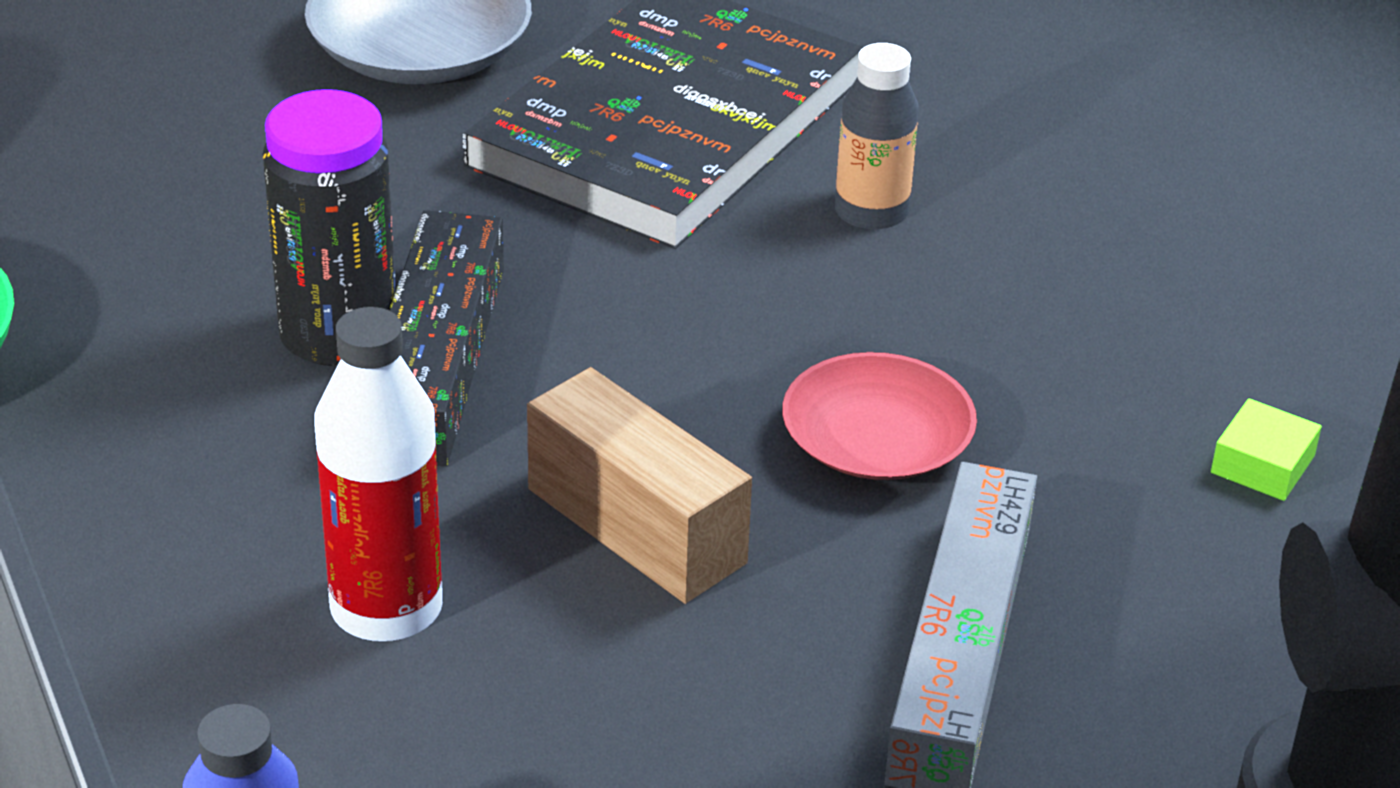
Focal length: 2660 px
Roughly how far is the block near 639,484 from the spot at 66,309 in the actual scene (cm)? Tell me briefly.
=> Roughly 39 cm in a straight line.
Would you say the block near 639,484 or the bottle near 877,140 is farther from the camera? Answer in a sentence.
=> That would be the bottle.
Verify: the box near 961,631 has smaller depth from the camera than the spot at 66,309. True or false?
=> True.
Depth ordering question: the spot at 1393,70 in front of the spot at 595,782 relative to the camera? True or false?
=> False.
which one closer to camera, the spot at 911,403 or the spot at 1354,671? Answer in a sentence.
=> That would be the spot at 1354,671.
